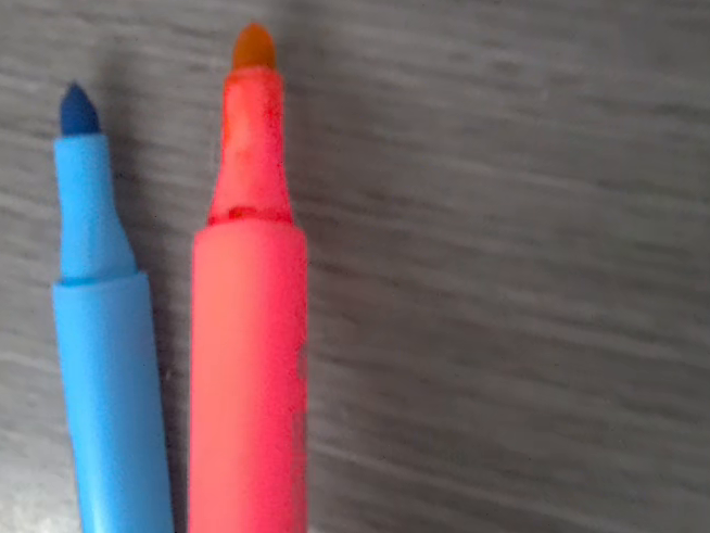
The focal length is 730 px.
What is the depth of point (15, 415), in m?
0.132
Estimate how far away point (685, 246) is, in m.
0.096
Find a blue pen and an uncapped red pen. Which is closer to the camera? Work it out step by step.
Blue pen: at (117, 451), depth ~ 11.4 cm
Uncapped red pen: at (250, 418), depth ~ 8.7 cm
Depths: 8.7 < 11.4
Answer: uncapped red pen
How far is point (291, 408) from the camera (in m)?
0.089
